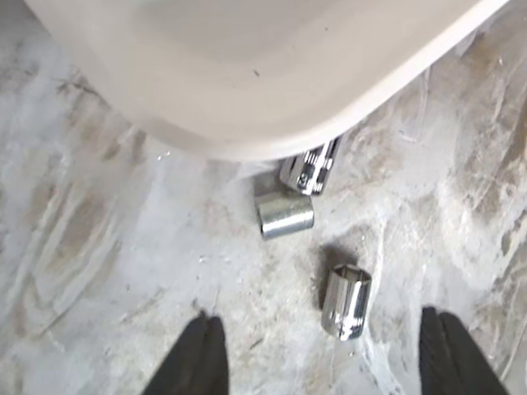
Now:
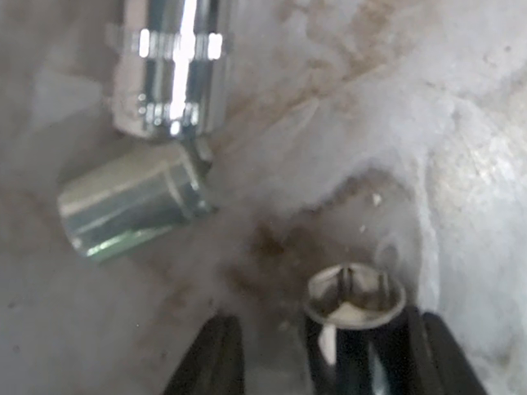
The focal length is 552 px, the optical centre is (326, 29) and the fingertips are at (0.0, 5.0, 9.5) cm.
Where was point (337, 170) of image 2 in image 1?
[350, 221]
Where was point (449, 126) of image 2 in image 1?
[397, 212]
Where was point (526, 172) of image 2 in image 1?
[422, 238]
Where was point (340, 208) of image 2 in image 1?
[347, 238]
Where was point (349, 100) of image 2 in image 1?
[361, 193]
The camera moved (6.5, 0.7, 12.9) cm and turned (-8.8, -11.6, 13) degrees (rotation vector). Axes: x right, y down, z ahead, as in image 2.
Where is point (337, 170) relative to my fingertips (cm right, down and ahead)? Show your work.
In image 1: (350, 221)
Lens distortion: small
Without the rotation = (350, 221) rotated by (8.8, 11.6, -13) degrees = (494, 113)
Disparity in x = 494 - 337 = 157 px
Pixels from centre = 494 - 326 = 168 px
Depth = (focal length * move right - pixels from centre * move ahead) / disparity = (552 * 6.5 - 168 * 12.9) / 157 = (3588 - 2167.2) / 157 = 1420.8 / 157 = 9.0 cm
Right of the camera ≈ 0.2 cm
Down from the camera ≈ 2.1 cm
Offset = (right, down, depth) - fingertips = (0.2, 2.1, 9.0) - (0.0, 5.0, 9.5) = (0.2, -2.9, -0.5) cm
Would closing now pinch that exact spot? no
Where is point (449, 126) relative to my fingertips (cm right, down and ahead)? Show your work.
In image 1: (397, 212)
Lens distortion: small
Without the rotation = (397, 212) rotated by (8.8, 11.6, -13) degrees = (541, 96)
Disparity in x = 541 - 449 = 92 px
Pixels from centre = 541 - 326 = 215 px
Depth = (focal length * move right - pixels from centre * move ahead) / disparity = (552 * 6.5 - 215 * 12.9) / 92 = (3588 - 2773.5) / 92 = 814.5 / 92 = 8.9 cm
Right of the camera = (x - centre x) * depth / focal length = (449 - 326) * 8.9 / 552 = 2.0 cm
Down from the camera = (y - centre y) * depth / focal length = (126 - 29) * 8.9 / 552 = 1.6 cm
Offset = (right, down, depth) - fingertips = (2.0, 1.6, 8.9) - (0.0, 5.0, 9.5) = (2.0, -3.4, -0.6) cm
Would closing now pinch that exact spot? no
